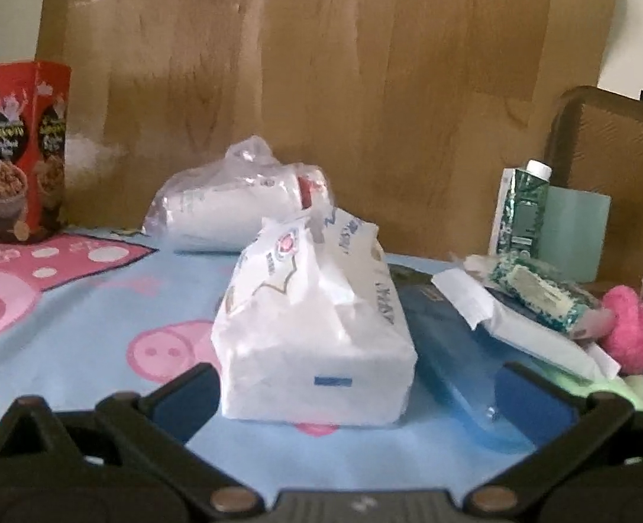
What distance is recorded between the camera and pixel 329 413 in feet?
0.62

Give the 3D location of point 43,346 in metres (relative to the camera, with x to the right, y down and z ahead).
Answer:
(-0.170, 0.051, 0.220)

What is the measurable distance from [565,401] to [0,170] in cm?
50.1

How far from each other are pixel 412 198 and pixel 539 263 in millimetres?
250

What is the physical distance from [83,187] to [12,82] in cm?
20.5

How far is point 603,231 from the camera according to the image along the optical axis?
1.335ft

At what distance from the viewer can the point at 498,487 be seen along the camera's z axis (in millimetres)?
58

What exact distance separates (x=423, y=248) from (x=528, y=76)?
9.79 inches

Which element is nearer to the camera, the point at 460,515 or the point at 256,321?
the point at 460,515

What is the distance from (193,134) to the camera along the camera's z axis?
0.51m

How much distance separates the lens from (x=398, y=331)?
0.19m

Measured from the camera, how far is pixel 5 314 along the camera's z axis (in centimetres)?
24.4

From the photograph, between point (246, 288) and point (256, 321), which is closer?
point (256, 321)

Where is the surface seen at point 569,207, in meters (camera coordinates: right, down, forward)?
(0.262, -0.058, 0.404)

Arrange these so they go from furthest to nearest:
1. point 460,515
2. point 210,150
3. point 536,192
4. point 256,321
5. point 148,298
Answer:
point 210,150
point 536,192
point 148,298
point 256,321
point 460,515

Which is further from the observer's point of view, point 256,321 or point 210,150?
point 210,150

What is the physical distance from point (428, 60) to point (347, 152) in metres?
0.14

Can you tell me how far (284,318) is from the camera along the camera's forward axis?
6.99 inches

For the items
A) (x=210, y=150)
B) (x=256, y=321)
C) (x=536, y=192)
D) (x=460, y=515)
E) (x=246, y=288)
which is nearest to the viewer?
(x=460, y=515)

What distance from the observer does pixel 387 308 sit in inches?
8.21

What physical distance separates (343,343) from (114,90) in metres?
0.51

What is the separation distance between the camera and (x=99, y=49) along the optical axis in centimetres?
48.4

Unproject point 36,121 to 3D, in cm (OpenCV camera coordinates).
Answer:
(-29.8, -14.1, 36.1)
